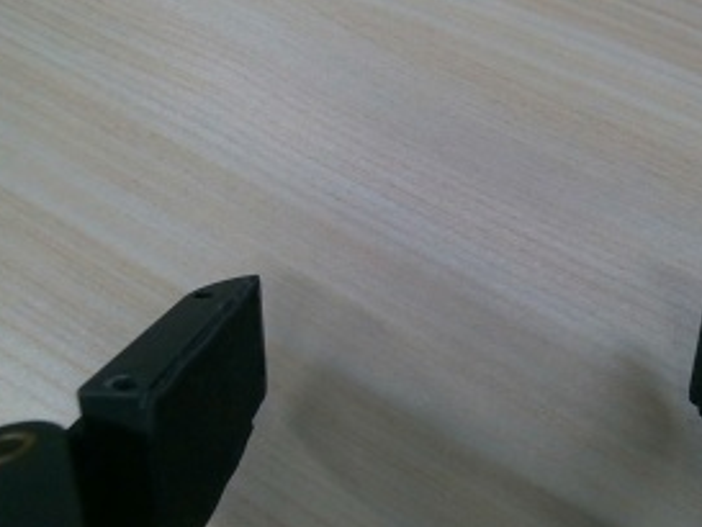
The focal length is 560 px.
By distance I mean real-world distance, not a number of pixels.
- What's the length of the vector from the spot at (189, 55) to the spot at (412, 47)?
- Around 0.055 m.
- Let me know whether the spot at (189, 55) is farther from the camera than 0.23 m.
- No.
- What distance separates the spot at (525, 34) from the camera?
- Around 0.134 m.
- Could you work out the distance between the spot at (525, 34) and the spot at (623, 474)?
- Around 0.103 m.
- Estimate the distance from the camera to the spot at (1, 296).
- Around 0.128 m.
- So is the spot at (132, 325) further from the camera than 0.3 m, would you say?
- No.
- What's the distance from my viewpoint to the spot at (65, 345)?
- Around 0.123 m.
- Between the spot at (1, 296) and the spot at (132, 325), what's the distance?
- Around 0.030 m.
